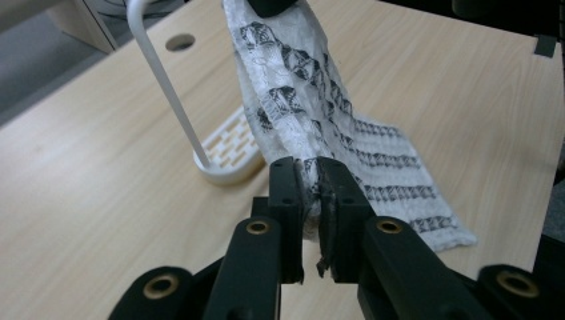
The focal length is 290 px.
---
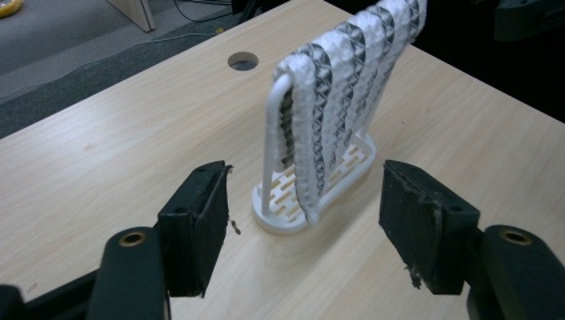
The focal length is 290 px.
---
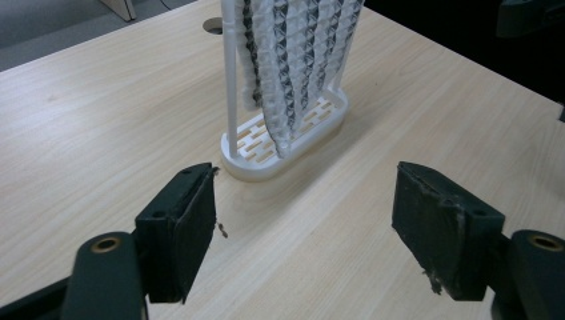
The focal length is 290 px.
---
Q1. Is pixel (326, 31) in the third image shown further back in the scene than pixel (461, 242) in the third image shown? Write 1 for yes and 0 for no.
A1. 1

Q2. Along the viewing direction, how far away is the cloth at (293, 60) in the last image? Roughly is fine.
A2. Approx. 20 centimetres.

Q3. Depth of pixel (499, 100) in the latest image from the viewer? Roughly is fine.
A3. Approx. 41 centimetres.

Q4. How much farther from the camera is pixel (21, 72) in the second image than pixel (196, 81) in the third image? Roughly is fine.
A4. 93 centimetres.

